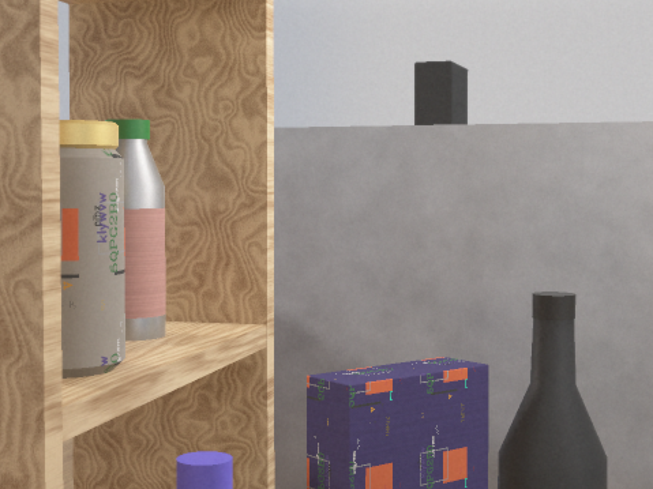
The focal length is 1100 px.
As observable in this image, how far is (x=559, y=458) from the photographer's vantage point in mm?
746

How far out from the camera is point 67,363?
1.922 ft

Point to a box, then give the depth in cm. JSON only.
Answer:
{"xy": [390, 456], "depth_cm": 96.8}

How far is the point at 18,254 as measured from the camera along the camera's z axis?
1.635 ft

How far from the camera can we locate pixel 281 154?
134.4 centimetres

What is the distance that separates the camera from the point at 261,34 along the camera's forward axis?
80.1 centimetres

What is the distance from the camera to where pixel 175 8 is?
818 mm

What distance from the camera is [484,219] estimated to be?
49.96 inches

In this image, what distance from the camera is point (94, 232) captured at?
590 mm
